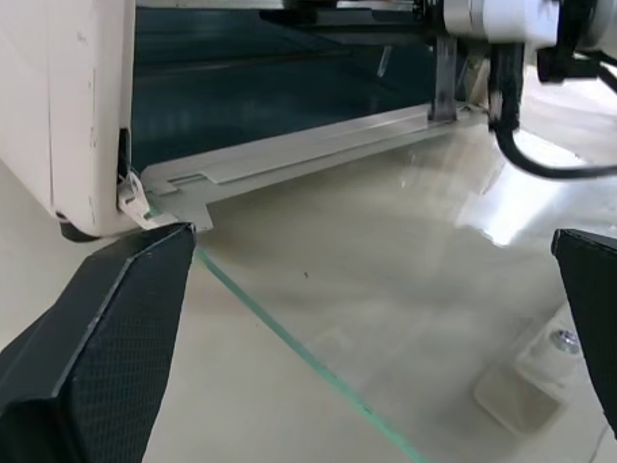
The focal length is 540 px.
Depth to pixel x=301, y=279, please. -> ~23.4 cm
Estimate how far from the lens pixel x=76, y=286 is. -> ~7.3 cm
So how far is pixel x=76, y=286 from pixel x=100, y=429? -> ~1.9 cm
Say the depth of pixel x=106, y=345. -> ~6.7 cm
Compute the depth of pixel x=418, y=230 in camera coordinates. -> ~27.8 cm
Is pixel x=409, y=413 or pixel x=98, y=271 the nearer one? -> Pixel x=98, y=271
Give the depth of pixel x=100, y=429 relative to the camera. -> ~6.6 cm
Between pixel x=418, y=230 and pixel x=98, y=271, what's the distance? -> ~22.1 cm
